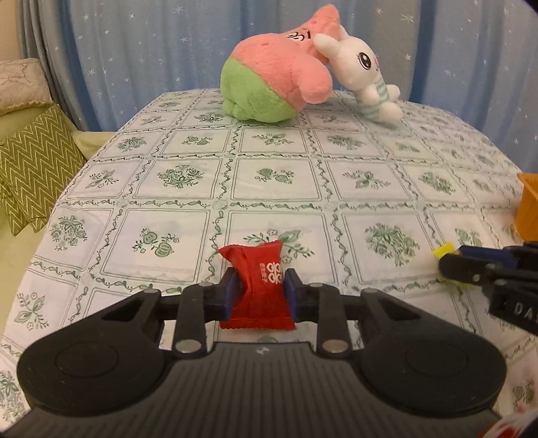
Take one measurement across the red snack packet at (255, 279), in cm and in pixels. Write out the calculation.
Physical size ≈ 4.9 cm
Opposite edges: (255, 245), (257, 328)
Size in pixels = √((257 − 255)² + (328 − 245)²) = 83 px
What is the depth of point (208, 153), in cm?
28.8
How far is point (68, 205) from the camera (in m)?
0.218
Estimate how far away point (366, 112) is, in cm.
37.0
